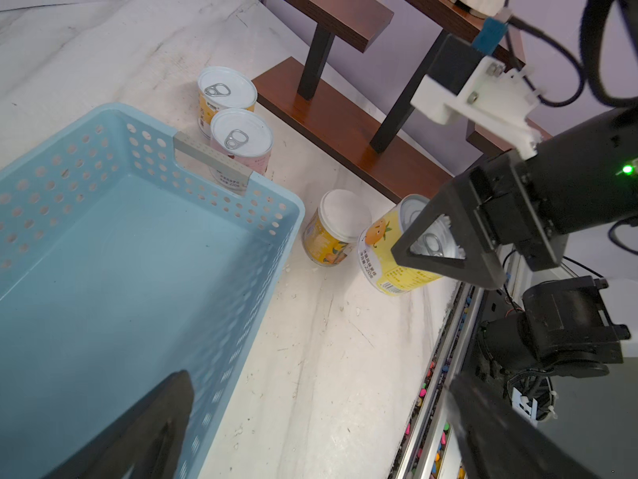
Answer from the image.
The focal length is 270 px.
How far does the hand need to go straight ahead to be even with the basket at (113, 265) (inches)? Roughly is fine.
6 inches.

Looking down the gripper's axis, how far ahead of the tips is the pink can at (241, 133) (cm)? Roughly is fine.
28 centimetres along the approach axis.

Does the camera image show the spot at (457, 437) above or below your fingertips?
The spot at (457, 437) appears below the fingertips in the camera image.

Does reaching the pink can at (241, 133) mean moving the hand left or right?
The pink can at (241, 133)? left.

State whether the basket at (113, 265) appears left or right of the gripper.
That's left.

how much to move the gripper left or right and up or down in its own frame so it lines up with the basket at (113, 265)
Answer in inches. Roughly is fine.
Move the gripper 8 inches to the left and 2 inches down.

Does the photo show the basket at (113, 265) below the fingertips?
No.

